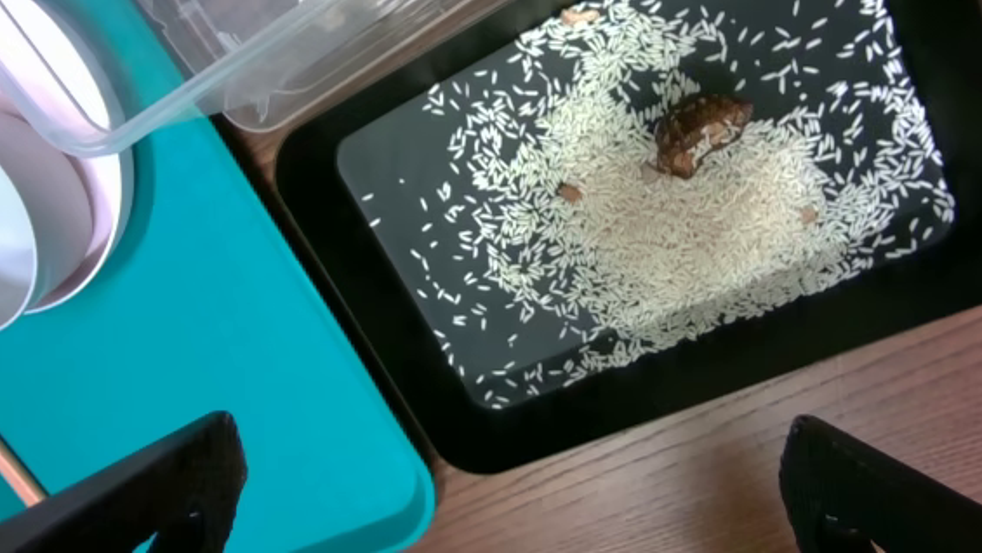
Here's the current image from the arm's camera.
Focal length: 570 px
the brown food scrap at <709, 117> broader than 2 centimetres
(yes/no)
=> Yes
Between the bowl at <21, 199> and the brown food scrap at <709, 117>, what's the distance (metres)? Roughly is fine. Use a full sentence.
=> distance from the bowl at <21, 199> to the brown food scrap at <709, 117> is roughly 0.30 metres
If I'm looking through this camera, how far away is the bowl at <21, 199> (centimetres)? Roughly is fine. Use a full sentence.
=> The range from the camera to the bowl at <21, 199> is 25 centimetres.
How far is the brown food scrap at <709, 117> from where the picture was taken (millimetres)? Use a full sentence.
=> Seen from the camera, the brown food scrap at <709, 117> lies at a depth of 227 millimetres.
